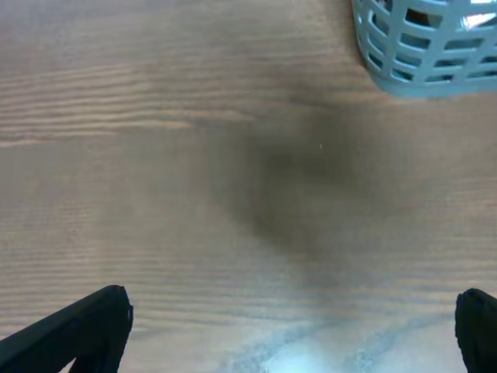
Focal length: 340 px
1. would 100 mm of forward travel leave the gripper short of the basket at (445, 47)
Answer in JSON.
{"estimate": true}
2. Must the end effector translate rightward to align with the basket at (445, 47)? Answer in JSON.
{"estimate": true}
